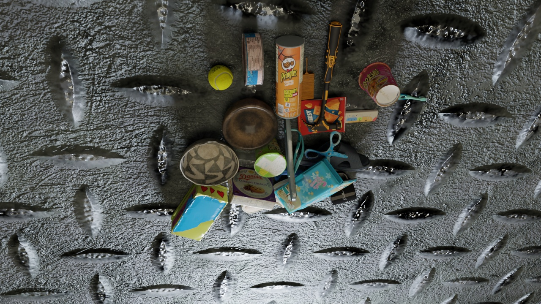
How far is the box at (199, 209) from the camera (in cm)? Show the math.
Opposite edges: (219, 185), (181, 236)
Actual span ≈ 22.0 cm
Span in the image = sqrt((219 - 181)^2 + (236 - 185)^2) = 64 px
Focal length ≈ 390 px
Depth = focal length * actual span / span in the image = 390 * 22.0 / 64 = 134.1 cm
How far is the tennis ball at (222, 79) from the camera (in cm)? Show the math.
Opposite edges: (220, 64), (220, 90)
Actual span ≈ 6.9 cm
Span in the image = 90 - 64 = 26 px
Depth = focal length * actual span / span in the image = 390 * 6.9 / 26 = 103.5 cm
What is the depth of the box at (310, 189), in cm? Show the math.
Opposite edges: (275, 197), (356, 179)
Actual span ≈ 26.3 cm
Span in the image = sqrt((356 - 275)^2 + (197 - 179)^2) = 83 px
Depth = focal length * actual span / span in the image = 390 * 26.3 / 83 = 123.6 cm
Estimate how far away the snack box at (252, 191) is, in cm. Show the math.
Opposite edges: (228, 188), (273, 188)
Actual span ≈ 14.4 cm
Span in the image = 273 - 228 = 45 px
Depth = focal length * actual span / span in the image = 390 * 14.4 / 45 = 124.8 cm
